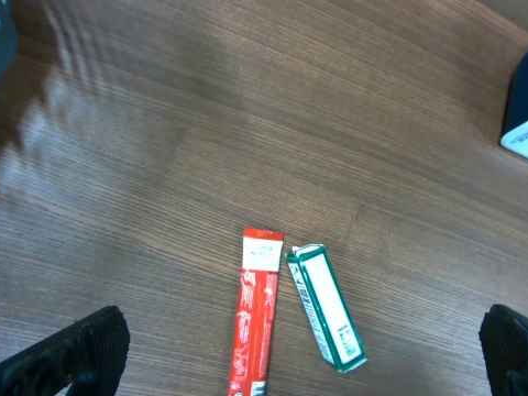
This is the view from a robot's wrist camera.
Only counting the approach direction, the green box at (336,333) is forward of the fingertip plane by 4.9 in.
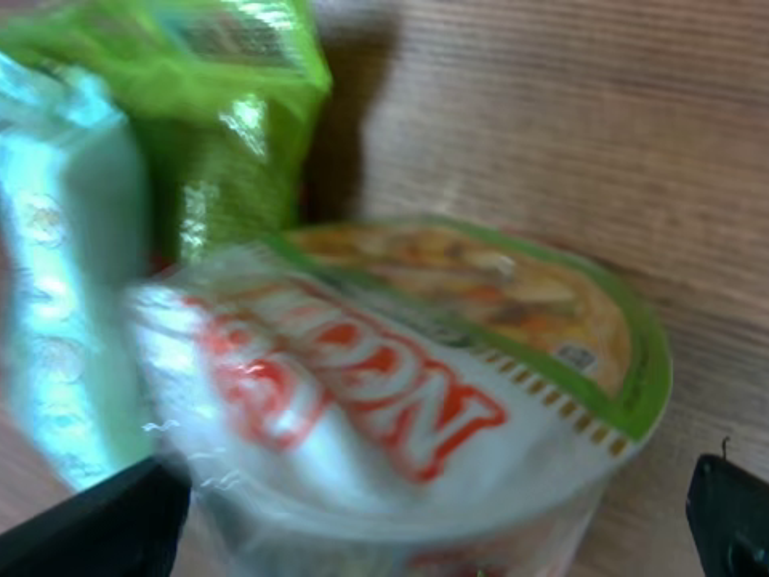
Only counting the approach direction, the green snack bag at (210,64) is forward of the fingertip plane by 2.8 in.
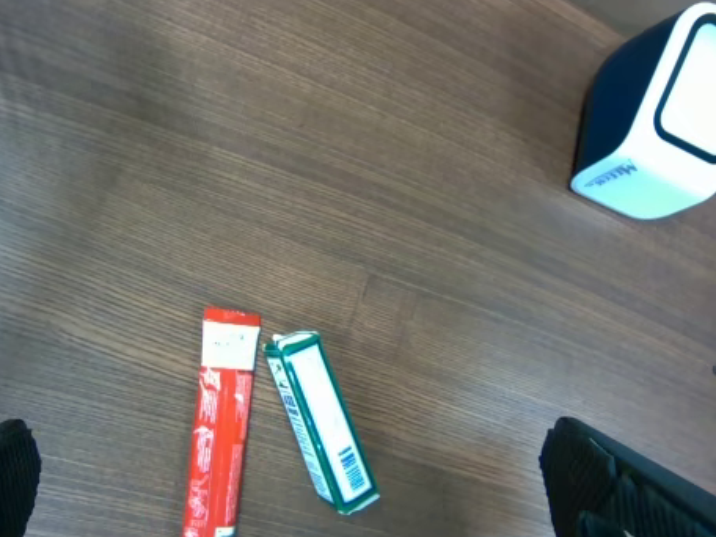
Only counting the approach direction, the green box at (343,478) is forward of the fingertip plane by 4.7 in.
